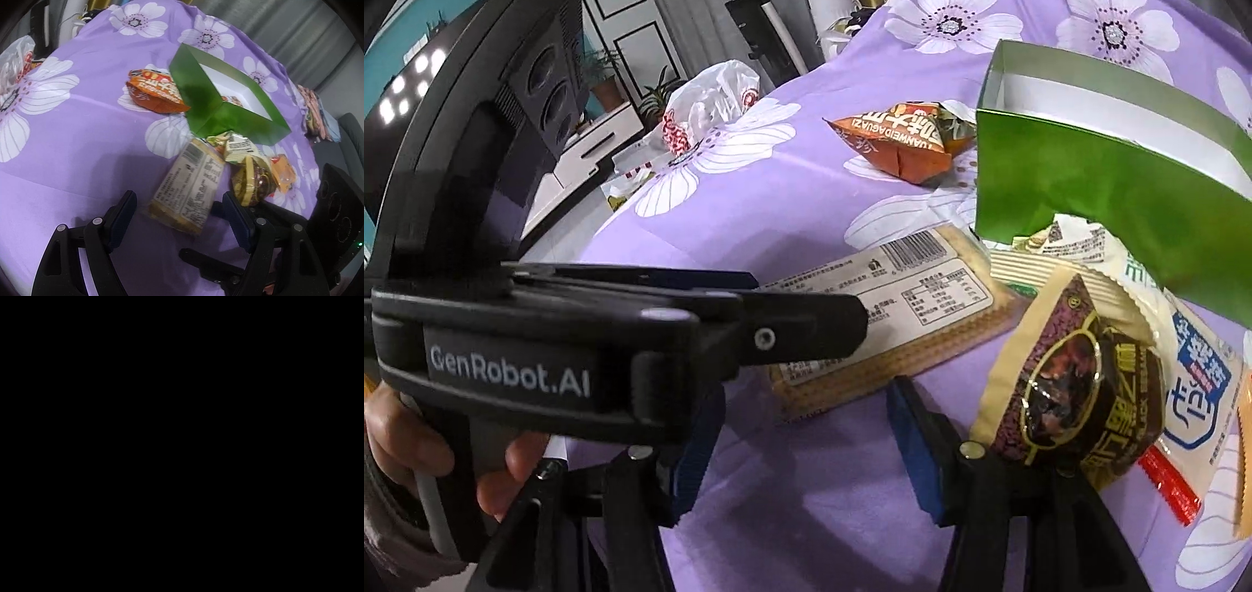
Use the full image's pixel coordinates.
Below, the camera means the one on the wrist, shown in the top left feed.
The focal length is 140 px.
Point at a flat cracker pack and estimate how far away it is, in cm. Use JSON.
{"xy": [189, 190], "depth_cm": 13.0}
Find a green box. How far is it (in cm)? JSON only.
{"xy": [227, 106], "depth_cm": 15.0}
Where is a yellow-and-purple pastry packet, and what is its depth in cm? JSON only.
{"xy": [252, 184], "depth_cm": 14.1}
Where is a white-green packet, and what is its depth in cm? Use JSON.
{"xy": [241, 148], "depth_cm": 17.0}
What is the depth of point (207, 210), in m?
0.125
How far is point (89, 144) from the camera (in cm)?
11.6
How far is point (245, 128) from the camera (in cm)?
20.4
